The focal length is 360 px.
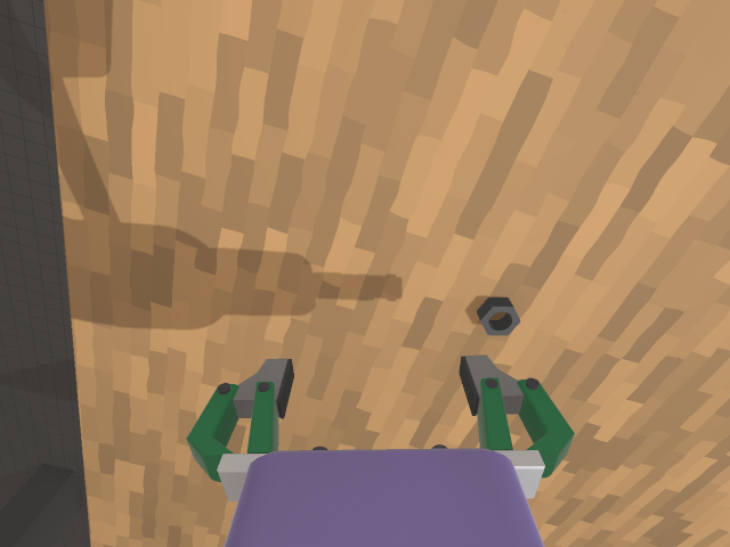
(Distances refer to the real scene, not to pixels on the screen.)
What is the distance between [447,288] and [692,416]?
0.640ft

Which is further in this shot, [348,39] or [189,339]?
[189,339]

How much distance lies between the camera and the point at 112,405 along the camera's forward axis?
0.258m

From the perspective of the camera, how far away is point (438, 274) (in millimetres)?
199

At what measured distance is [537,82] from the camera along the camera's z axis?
155mm

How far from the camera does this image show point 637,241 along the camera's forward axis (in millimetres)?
185

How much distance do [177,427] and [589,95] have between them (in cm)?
32.4

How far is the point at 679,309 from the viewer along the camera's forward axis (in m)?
0.202

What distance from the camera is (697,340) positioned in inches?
8.31

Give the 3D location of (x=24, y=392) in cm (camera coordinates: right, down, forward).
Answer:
(-134.8, 47.2, 142.2)

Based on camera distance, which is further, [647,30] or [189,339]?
[189,339]

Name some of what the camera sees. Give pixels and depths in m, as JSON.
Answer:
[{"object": "nut", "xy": [502, 323], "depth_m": 0.207}]

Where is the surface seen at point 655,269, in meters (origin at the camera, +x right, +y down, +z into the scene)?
(0.155, -0.002, 0.192)

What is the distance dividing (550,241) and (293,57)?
0.498 feet

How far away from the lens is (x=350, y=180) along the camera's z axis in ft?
0.582

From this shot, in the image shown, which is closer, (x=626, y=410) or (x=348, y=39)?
(x=348, y=39)

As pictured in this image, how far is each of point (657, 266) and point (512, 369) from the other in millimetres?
97

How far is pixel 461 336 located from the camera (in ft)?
0.714
